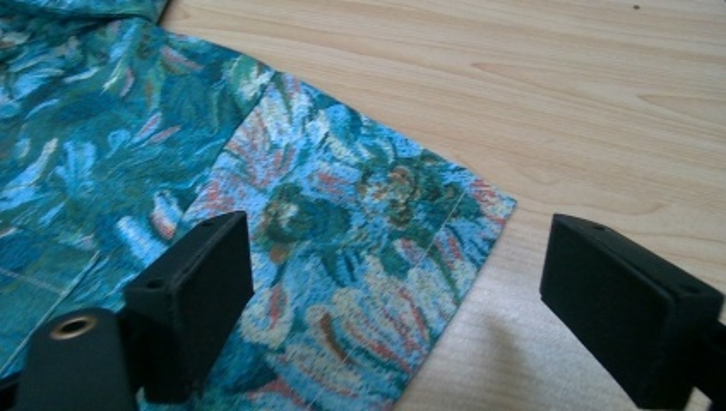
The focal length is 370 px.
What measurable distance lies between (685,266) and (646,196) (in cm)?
2.9

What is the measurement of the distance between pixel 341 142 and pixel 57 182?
118 millimetres

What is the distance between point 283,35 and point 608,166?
17.6 centimetres

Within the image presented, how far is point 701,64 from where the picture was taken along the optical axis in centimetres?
17.7

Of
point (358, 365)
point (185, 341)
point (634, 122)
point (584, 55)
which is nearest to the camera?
point (185, 341)

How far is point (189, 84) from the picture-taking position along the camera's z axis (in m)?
0.173

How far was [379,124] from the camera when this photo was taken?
6.08 inches

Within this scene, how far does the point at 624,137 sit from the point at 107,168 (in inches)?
8.45

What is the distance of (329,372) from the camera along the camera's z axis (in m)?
0.110

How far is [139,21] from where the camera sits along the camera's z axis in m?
0.193

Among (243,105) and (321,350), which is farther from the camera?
(243,105)

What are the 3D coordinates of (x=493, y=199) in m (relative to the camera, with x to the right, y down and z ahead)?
(0.048, -0.002, 0.136)

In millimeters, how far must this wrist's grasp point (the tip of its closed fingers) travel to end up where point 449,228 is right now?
29

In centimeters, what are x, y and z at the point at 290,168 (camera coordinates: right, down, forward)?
(-2.9, -1.5, 14.8)

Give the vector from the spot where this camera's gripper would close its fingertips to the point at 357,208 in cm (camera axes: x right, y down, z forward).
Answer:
(-1.1, -0.5, 2.7)

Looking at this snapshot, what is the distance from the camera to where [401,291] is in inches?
4.78

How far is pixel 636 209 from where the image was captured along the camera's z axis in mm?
136

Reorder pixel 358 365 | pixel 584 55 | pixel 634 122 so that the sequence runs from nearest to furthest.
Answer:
pixel 358 365 < pixel 634 122 < pixel 584 55

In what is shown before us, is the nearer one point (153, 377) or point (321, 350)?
point (153, 377)

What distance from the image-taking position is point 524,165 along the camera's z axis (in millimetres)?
150

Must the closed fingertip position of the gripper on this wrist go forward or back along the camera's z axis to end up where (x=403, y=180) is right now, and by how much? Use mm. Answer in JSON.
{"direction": "forward", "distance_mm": 31}

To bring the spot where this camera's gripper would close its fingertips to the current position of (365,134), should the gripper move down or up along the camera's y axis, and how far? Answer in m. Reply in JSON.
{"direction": "up", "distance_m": 0.036}

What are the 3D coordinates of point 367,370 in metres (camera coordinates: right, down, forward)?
(0.001, 0.048, 0.109)

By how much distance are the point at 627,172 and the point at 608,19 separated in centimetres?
10.9

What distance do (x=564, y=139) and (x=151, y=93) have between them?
0.189 m

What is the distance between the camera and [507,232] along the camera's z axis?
134 mm

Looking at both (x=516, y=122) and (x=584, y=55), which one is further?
(x=584, y=55)
